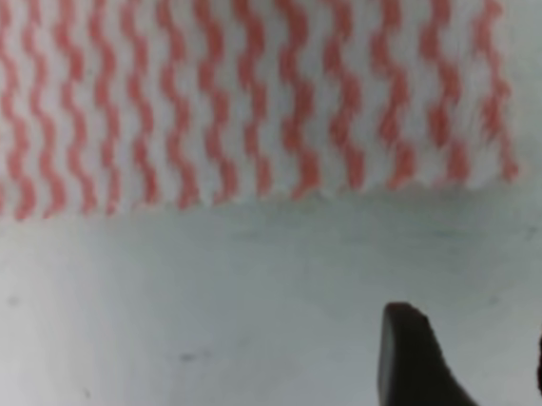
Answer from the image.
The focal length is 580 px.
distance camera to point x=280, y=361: 184 millimetres
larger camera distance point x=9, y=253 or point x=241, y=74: Point x=9, y=253
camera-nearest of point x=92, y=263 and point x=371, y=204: Point x=371, y=204
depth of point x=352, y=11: 167 millimetres
